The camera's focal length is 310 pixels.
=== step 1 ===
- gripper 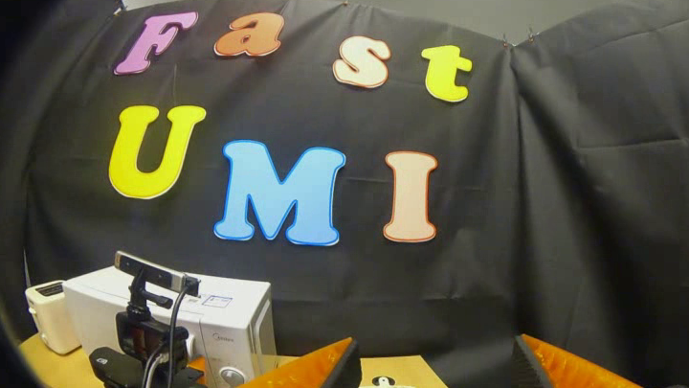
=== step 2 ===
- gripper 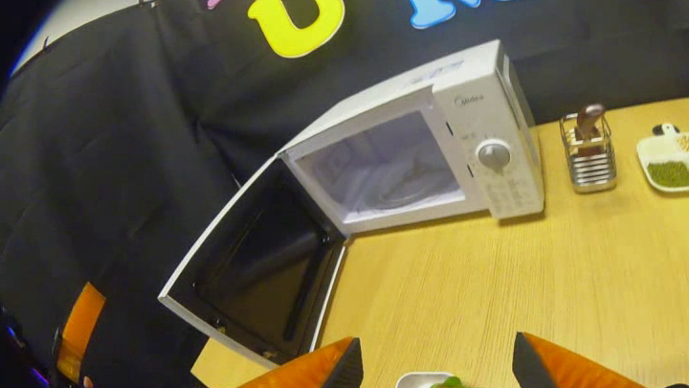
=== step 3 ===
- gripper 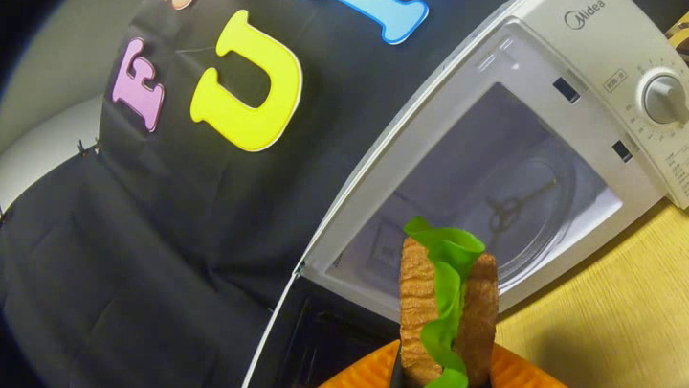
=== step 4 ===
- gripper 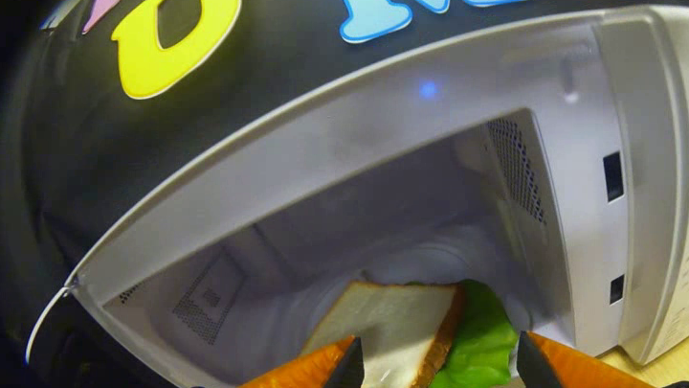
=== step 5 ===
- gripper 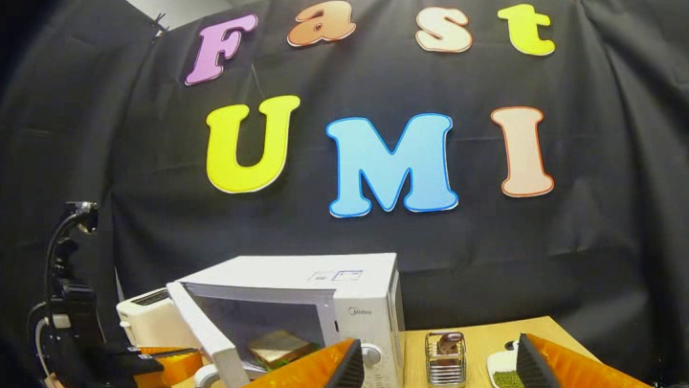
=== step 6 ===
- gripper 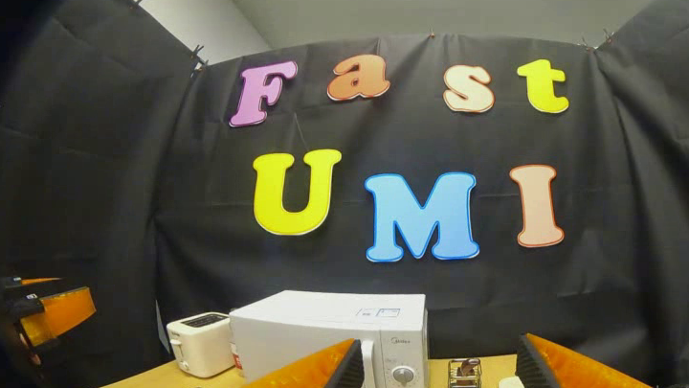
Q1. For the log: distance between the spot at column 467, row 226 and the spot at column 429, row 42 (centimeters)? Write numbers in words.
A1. Eighty-four centimetres.

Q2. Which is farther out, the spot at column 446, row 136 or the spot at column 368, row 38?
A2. The spot at column 368, row 38.

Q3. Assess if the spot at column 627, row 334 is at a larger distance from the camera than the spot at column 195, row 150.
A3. No.

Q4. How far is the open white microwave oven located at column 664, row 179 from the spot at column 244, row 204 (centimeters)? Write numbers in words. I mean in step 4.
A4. Seventeen centimetres.

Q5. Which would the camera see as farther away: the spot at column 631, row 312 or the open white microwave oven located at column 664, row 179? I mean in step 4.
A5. The spot at column 631, row 312.

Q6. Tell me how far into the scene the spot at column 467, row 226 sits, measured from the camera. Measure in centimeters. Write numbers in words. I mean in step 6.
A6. Eighty-six centimetres.

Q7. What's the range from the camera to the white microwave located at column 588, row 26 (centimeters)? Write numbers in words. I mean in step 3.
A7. Eleven centimetres.

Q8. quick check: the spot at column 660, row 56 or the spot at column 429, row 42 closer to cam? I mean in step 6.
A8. The spot at column 660, row 56.

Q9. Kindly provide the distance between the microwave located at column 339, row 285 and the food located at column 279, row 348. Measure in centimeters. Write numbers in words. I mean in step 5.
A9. Twenty centimetres.

